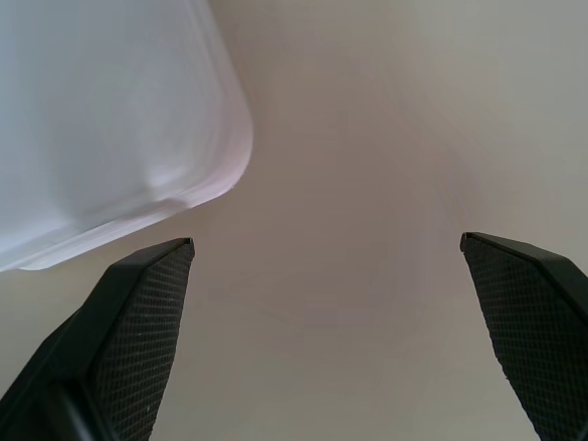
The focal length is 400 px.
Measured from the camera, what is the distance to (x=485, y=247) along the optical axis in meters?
0.090

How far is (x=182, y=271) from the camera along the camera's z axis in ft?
0.312

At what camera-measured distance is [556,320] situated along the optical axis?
6.7cm

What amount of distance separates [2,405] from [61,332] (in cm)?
1.1

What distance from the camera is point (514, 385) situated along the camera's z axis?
0.079 meters

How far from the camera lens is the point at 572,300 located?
64 mm

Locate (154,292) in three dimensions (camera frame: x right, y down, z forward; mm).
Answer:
(-27, 14, 76)

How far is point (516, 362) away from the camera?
0.078 meters

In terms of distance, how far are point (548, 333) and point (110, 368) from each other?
7.3 cm

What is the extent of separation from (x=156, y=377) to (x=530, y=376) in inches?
2.80

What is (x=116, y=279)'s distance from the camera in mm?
71

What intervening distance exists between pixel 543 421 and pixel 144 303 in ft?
0.245

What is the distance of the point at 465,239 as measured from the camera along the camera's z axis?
10.2 cm

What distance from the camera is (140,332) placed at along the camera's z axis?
0.069 metres

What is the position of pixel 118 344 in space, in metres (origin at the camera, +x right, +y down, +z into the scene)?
(-0.027, 0.019, 0.062)

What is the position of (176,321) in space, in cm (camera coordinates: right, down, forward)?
(-2.7, 2.3, 9.1)
